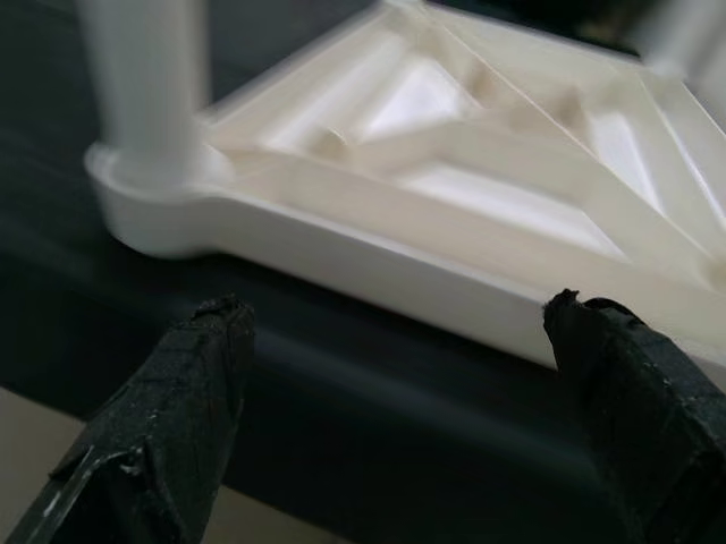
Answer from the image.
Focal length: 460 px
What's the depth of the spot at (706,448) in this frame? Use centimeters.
The spot at (706,448) sits about 6.0 centimeters away.
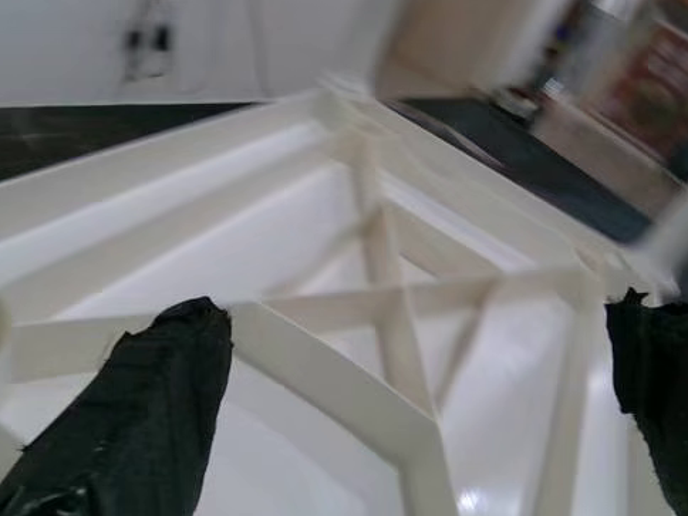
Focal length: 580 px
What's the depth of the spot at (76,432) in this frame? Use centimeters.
The spot at (76,432) sits about 6.6 centimeters away.
